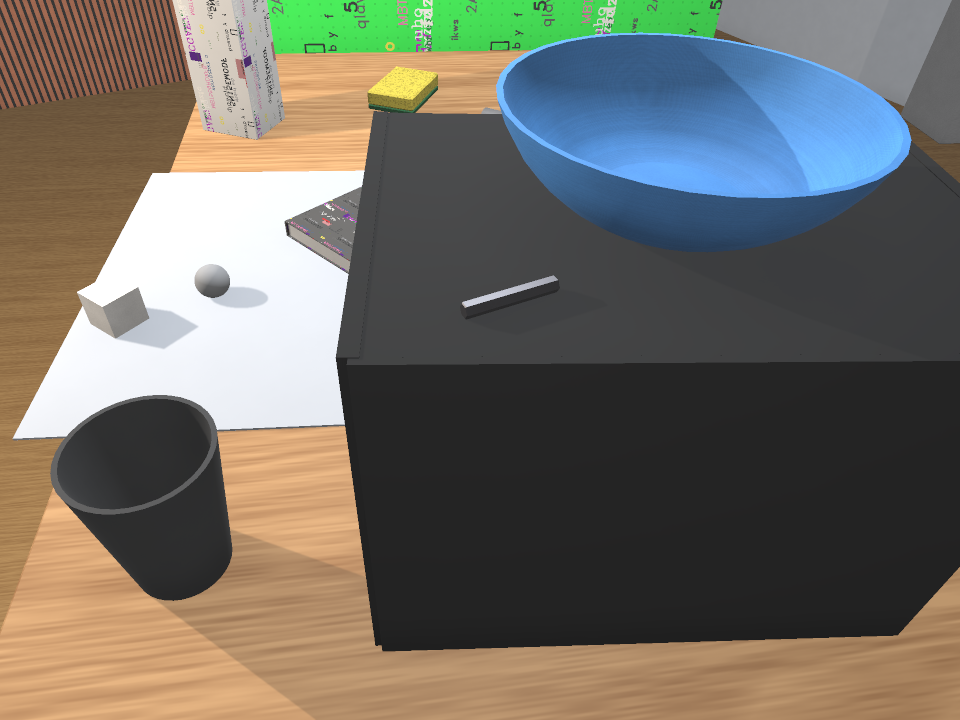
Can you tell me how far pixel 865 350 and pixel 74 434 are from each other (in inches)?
14.94

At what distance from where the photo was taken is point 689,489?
0.308 meters

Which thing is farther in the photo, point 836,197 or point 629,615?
point 629,615

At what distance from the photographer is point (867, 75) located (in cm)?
346.9

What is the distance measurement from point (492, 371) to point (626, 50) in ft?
0.706

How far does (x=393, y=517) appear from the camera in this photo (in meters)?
0.311

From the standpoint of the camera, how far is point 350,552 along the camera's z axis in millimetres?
444

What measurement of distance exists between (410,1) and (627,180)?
96.1 centimetres

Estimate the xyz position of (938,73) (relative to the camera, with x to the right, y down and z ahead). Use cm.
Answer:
(197.8, -123.6, 303.4)

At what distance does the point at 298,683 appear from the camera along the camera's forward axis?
1.256 feet

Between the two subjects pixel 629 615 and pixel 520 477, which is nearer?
pixel 520 477

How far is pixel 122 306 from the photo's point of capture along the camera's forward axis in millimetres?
576

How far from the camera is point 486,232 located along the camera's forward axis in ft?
1.039

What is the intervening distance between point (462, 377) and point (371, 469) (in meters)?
0.063

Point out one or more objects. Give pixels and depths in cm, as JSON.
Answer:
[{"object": "cup", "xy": [141, 471], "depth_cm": 41.8}, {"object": "ball", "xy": [212, 280], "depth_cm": 60.8}]

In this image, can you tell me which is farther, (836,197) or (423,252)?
(423,252)

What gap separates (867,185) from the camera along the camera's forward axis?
25.5 cm

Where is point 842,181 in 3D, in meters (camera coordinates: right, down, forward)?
(0.159, -0.078, 0.309)
